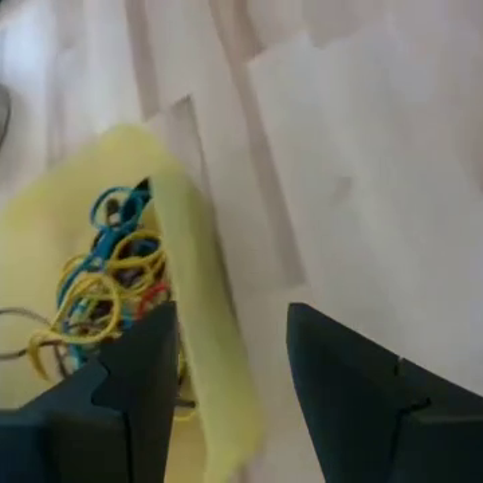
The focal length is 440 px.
Fingertips to the yellow bin seen at (43, 232): how far? (in inches) A rough figure will do. Don't use digits.
nine inches
